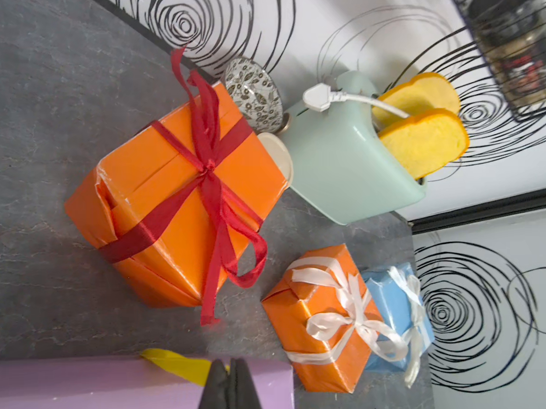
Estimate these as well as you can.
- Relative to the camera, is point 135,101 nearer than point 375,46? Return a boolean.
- True
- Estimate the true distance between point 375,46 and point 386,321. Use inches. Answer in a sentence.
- Going straight from point 375,46 to point 386,321 covers 15.6 inches.
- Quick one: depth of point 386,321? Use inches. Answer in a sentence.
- The image puts point 386,321 at a depth of 20.7 inches.
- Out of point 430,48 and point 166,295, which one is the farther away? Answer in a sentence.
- Between point 166,295 and point 430,48, the one that lies farther from the camera is point 430,48.
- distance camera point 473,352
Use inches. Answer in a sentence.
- Point 473,352 has a depth from the camera of 29.6 inches.
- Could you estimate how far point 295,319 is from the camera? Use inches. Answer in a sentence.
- Point 295,319 is at a depth of 15.8 inches.
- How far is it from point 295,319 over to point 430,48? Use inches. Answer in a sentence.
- The 3D distance between point 295,319 and point 430,48 comes to 16.1 inches.
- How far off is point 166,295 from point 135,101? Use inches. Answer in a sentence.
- The direct distance between point 135,101 and point 166,295 works out to 9.3 inches.
